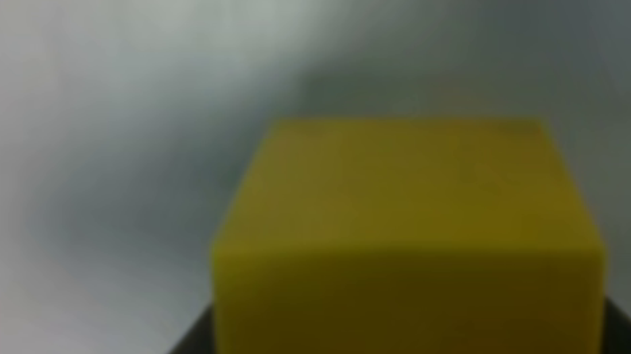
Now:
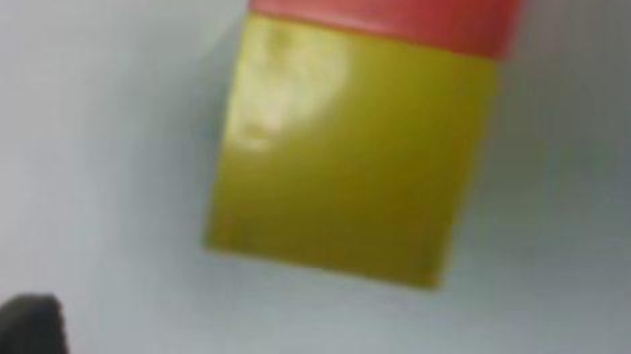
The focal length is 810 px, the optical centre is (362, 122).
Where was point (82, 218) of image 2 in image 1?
[122, 89]
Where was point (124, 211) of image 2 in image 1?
[173, 78]
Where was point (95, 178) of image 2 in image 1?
[135, 37]
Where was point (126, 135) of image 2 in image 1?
out of view
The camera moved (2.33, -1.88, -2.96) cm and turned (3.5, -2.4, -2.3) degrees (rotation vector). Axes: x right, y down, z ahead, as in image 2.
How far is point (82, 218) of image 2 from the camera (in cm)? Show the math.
In image 1: (122, 89)
Lens distortion: small
Without the rotation = (122, 89) rotated by (-3.5, 2.4, 2.3) degrees = (159, 130)
Shift in y = 130 - 218 = -88 px
Pixels from centre = 130 - 122 = 8 px
Depth = (focal length · move down - pixels from centre · move ahead) / shift = (810 · (-1.88) - 8 · (-2.96)) / (-88) = (-1522.8 - (-23.68)) / (-88) = -1499.12 / (-88) = 17.0 cm
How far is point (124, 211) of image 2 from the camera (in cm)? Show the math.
In image 1: (173, 78)
Lens distortion: small
Without the rotation = (173, 78) rotated by (-3.5, 2.4, 2.3) degrees = (210, 121)
Shift in y = 121 - 211 = -90 px
Pixels from centre = 121 - 122 = -1 px
Depth = (focal length · move down - pixels from centre · move ahead) / shift = (810 · (-1.88) - (-1) · (-2.96)) / (-90) = (-1522.8 - 2.96) / (-90) = -1525.76 / (-90) = 17.0 cm
